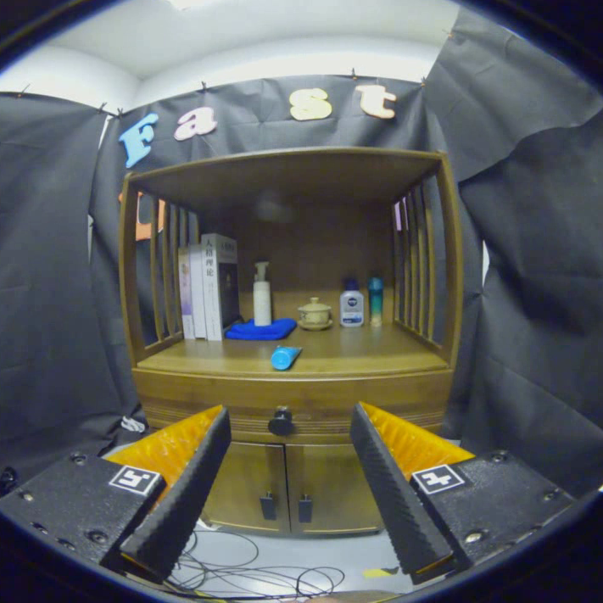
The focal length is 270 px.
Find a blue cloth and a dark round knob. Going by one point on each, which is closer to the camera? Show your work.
Blue cloth: pixel (242, 332), depth: about 61.2 cm
Dark round knob: pixel (280, 426), depth: about 37.3 cm
Depths: 37.3 < 61.2
Closer to the camera: dark round knob
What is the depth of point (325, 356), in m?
0.471
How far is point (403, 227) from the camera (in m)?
0.580
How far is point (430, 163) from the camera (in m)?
0.358
